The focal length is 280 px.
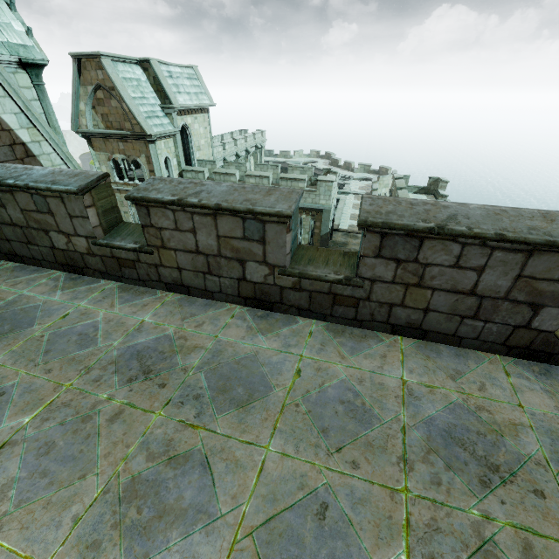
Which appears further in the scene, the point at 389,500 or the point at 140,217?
the point at 140,217

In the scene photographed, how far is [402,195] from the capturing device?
18359mm

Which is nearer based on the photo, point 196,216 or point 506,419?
point 506,419

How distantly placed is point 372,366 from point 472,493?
1.42 metres

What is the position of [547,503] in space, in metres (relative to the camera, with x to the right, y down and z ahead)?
(2.22, 1.86, 2.32)

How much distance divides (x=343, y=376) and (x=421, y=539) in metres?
1.50

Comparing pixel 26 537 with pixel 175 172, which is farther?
pixel 175 172

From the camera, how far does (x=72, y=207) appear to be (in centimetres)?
432

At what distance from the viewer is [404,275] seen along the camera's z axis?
11.2ft

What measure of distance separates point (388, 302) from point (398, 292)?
21 cm

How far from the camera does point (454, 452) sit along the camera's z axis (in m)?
2.65

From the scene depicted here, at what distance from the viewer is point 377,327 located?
13.0ft

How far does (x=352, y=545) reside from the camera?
2092 mm

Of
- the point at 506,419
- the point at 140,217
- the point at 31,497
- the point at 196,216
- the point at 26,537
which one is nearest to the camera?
the point at 26,537

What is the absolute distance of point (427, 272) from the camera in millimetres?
3324

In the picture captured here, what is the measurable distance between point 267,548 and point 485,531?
5.53ft

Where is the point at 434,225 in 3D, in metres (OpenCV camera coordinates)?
(1.68, -0.58, 3.04)

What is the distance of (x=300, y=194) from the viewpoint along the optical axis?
3.71 m

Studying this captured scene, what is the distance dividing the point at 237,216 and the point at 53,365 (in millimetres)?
2931

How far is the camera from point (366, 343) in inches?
149

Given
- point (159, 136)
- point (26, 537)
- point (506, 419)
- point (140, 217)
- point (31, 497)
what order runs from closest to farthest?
1. point (26, 537)
2. point (31, 497)
3. point (506, 419)
4. point (140, 217)
5. point (159, 136)

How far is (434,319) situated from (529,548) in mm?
2156

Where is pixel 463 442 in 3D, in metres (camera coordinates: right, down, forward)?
(1.79, 1.59, 2.72)
